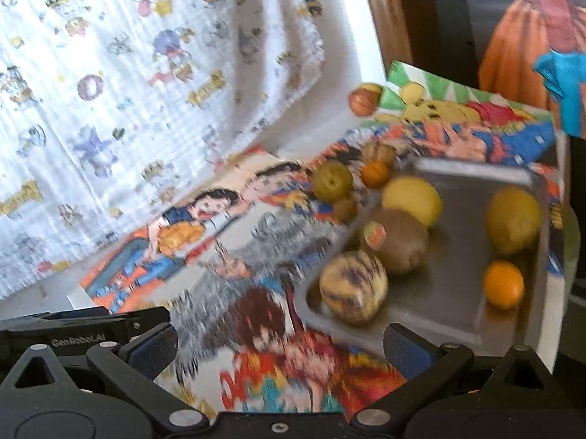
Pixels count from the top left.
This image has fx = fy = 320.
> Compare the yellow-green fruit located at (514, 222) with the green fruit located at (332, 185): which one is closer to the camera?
The yellow-green fruit
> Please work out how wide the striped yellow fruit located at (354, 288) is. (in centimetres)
5.3 centimetres
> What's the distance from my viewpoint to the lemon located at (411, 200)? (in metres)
0.286 metres
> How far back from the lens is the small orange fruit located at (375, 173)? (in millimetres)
380 millimetres
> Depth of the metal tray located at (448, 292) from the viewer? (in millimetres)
241 millimetres
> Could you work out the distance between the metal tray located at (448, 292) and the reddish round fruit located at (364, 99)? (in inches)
19.7 inches
